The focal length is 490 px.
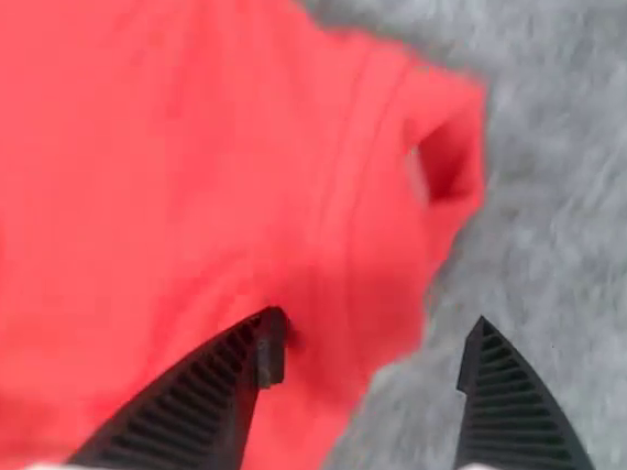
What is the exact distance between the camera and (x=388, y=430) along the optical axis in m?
0.17

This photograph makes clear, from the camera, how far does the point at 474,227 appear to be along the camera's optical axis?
0.15 meters

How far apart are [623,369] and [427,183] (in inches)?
3.93

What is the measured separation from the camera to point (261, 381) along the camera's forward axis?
0.12 metres

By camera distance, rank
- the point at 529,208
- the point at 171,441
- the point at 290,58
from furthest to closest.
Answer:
1. the point at 529,208
2. the point at 290,58
3. the point at 171,441

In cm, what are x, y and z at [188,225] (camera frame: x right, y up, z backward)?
(-3.4, 0.3, -13.5)

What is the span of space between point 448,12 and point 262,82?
0.06 m

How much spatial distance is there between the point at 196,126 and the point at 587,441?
16.9 cm

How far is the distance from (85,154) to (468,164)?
103 mm

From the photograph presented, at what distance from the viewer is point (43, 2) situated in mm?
129

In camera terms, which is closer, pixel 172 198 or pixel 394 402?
pixel 172 198

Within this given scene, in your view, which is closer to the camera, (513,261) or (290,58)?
(290,58)

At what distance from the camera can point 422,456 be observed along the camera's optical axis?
0.17 m

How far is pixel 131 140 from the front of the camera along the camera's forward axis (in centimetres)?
13.1

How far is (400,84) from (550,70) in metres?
0.05

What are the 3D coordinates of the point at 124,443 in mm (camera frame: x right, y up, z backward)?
(-32, -35, -83)

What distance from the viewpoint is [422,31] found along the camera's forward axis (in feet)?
0.46

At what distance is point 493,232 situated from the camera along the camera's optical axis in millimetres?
153

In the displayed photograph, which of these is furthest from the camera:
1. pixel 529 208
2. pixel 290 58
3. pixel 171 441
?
pixel 529 208

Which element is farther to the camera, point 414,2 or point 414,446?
point 414,446

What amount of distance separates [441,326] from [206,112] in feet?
0.32

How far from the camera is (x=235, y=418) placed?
0.10 metres

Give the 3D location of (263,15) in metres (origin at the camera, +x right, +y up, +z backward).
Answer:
(-0.013, 0.057, -0.130)
